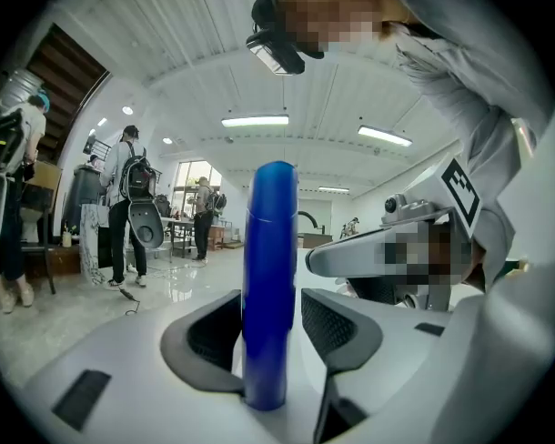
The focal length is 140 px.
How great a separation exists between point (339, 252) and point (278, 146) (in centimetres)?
337.6

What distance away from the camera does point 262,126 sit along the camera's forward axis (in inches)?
99.50

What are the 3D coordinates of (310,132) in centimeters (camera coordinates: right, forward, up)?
(71.5, 258.7, 190.4)

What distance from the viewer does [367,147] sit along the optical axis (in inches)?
107.56

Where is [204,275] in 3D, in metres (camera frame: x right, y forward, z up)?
(-1.064, 1.776, -0.779)

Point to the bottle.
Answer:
(270, 301)

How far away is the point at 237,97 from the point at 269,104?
1.850ft

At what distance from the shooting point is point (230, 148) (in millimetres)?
3317

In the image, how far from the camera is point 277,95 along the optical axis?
5.755ft

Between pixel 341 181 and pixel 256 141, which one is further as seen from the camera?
pixel 341 181

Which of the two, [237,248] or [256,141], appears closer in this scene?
[256,141]

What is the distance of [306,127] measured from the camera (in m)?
2.470

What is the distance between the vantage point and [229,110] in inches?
80.86

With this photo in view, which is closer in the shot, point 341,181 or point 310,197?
point 341,181

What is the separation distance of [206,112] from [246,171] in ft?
8.919

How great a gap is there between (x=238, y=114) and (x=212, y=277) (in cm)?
288.2

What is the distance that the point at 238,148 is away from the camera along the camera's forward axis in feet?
10.911

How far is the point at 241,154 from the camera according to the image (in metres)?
3.601
